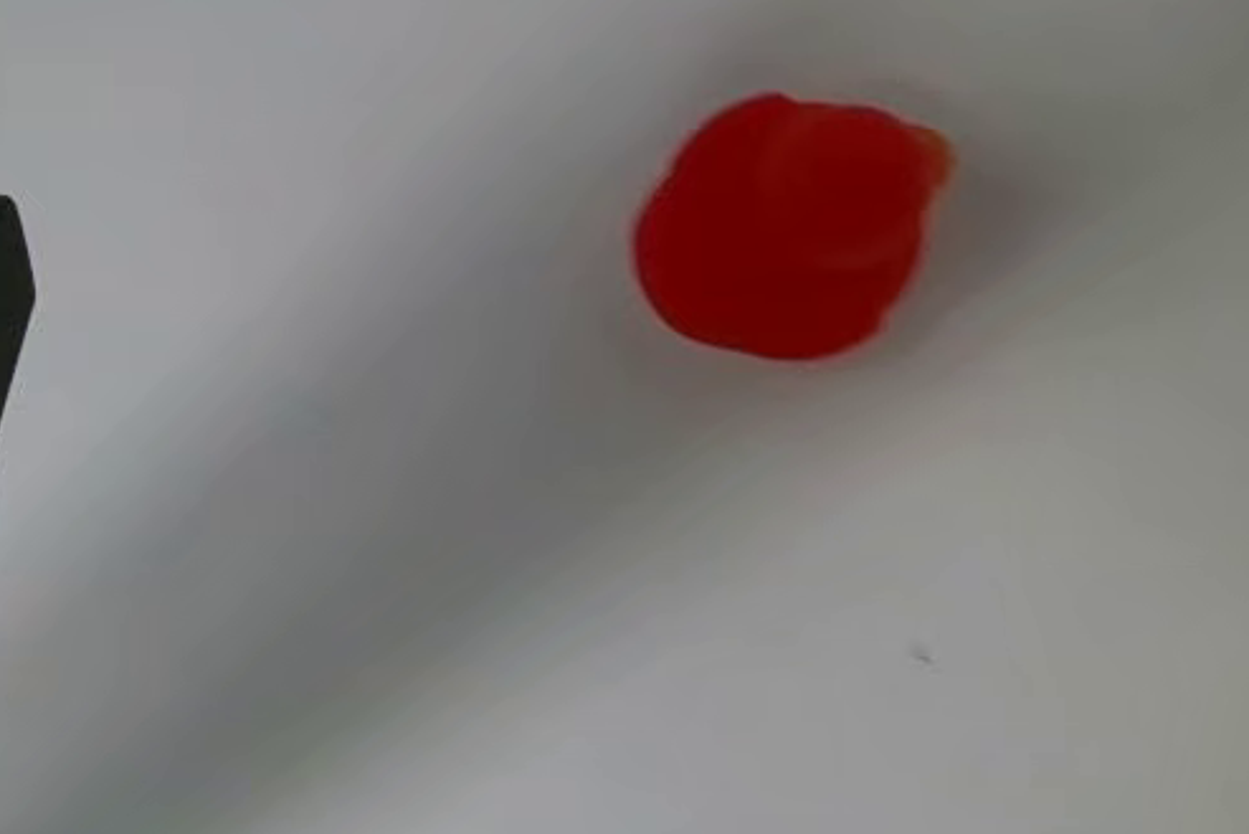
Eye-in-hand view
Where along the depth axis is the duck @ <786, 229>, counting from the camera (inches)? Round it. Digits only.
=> 12
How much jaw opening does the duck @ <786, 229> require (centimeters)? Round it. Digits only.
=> 5
